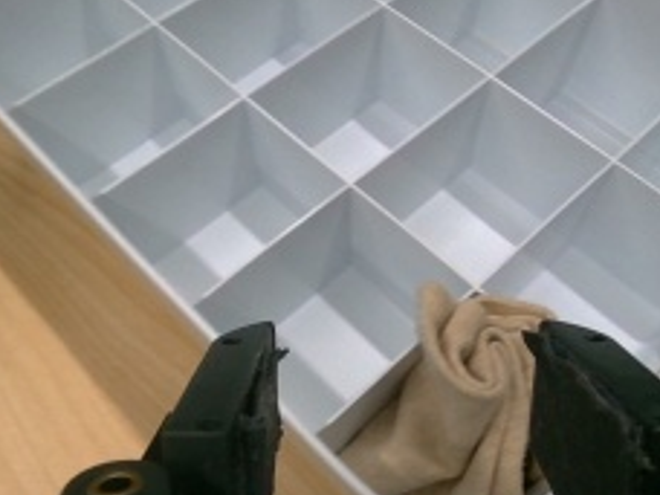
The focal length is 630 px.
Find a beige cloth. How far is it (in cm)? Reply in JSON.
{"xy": [470, 400], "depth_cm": 17.7}
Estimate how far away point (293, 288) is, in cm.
25.6
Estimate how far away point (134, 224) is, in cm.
25.5
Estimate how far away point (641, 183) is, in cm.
23.4
